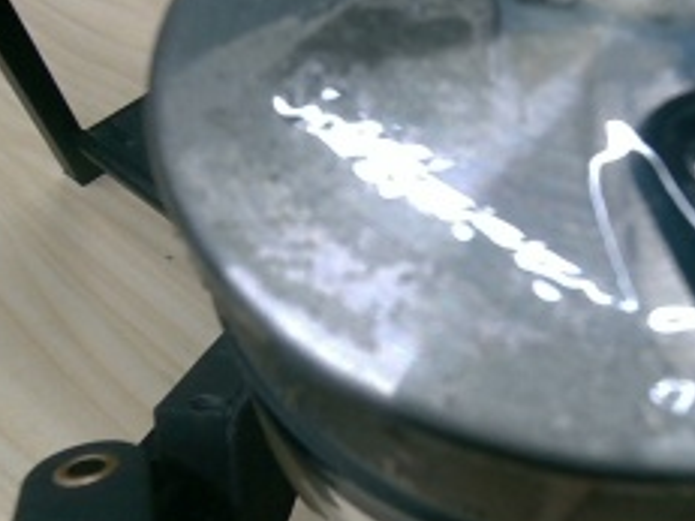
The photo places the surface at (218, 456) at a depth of 7.4 centimeters.
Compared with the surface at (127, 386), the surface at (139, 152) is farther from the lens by 3.5 centimeters.
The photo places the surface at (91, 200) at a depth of 22.1 centimeters.
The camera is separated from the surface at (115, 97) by 25.4 centimeters.
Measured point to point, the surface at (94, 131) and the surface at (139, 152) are 1.5 centimeters apart.
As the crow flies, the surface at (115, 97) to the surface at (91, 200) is 5.2 centimeters.
